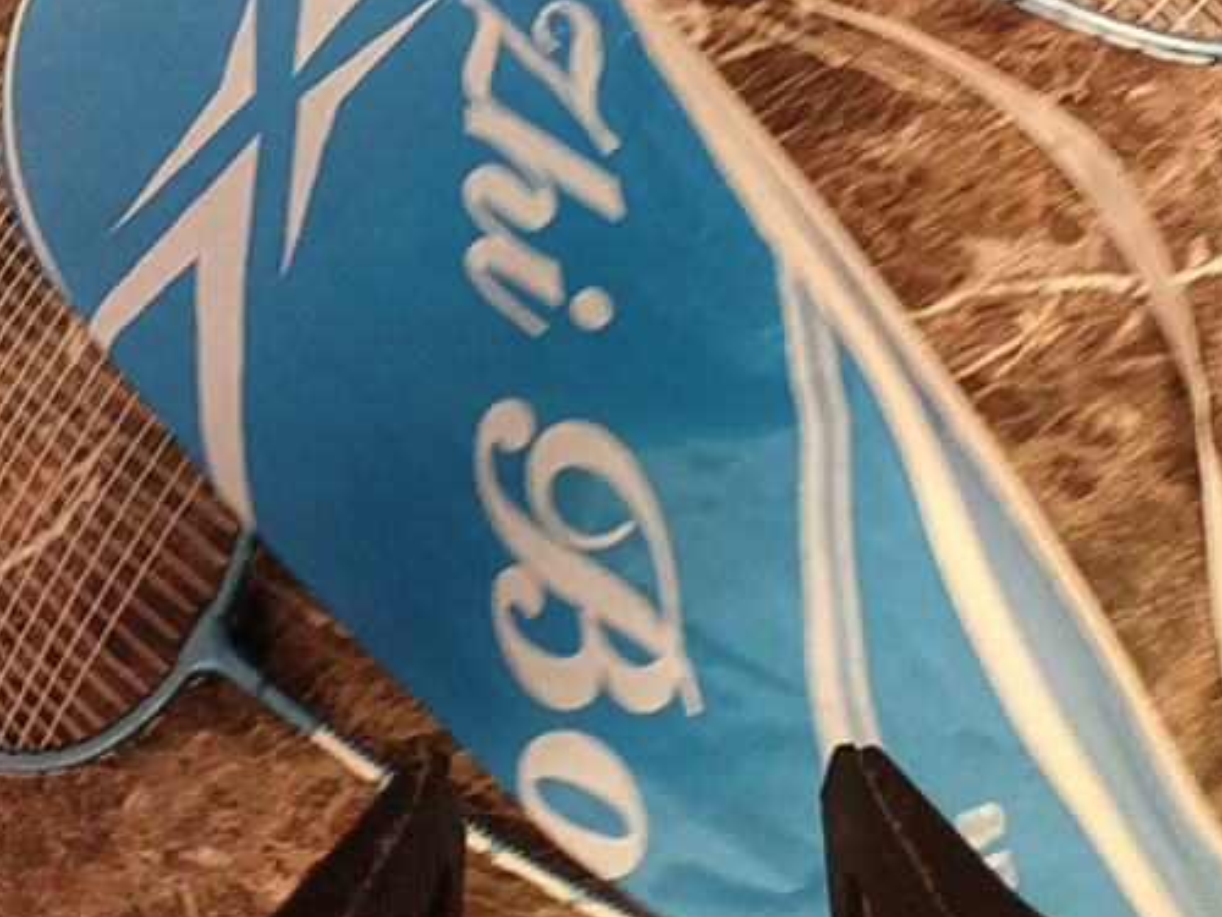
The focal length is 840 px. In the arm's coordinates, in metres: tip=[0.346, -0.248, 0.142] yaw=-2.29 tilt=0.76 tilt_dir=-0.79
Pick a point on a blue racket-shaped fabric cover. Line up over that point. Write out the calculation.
Blue racket-shaped fabric cover: pixel (531, 358)
Where the gripper would land: (617, 713)
Offset right in the image ≈ -0.020 m
Offset up in the image ≈ 0.090 m
Image right, in the arm's axes = (cos(yaw), sin(yaw)) = (cos(-2.29), sin(-2.29)) = (-0.659, -0.752)
Image up, in the arm's axes = (-sin(yaw), cos(yaw)) = (0.752, -0.659)
Move = offset right × image right + offset up × image up = -0.020 × (-0.659, -0.752) + 0.090 × (0.752, -0.659) = (0.081, -0.044) m
New position = tip + move = (0.346, -0.248) + (0.081, -0.044) = (0.427, -0.292) m
Length of the move = √(0.081² + (-0.044)²) = 0.092 m
Lined up before moving (within 0.02 m)? 0.092 ≥ 0.02, so no
